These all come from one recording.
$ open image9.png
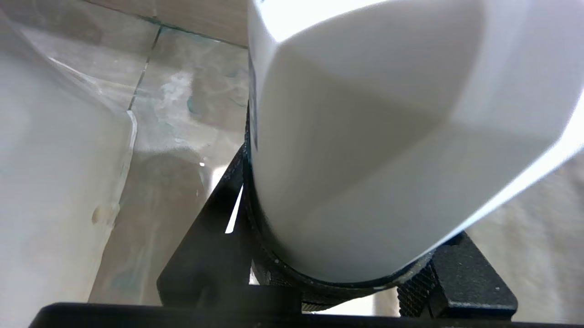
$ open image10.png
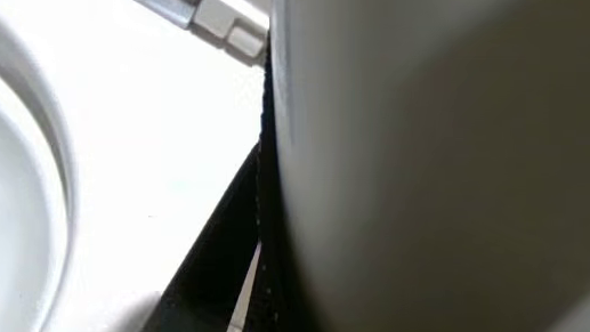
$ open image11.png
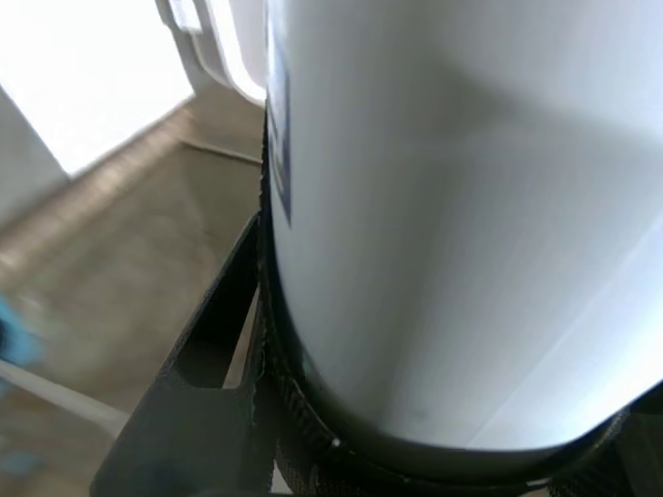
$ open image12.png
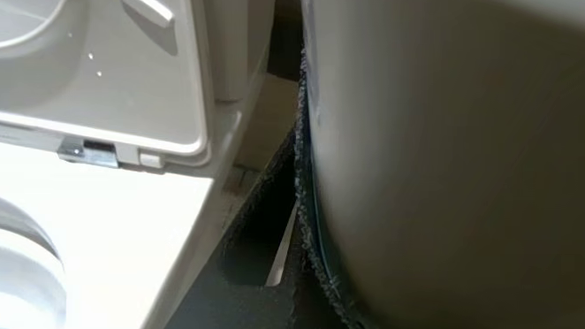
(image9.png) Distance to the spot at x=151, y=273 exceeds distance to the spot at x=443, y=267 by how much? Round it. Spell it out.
twenty-four centimetres
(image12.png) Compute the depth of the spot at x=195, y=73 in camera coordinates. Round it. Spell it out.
forty-nine centimetres
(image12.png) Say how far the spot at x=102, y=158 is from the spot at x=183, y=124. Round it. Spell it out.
ten centimetres
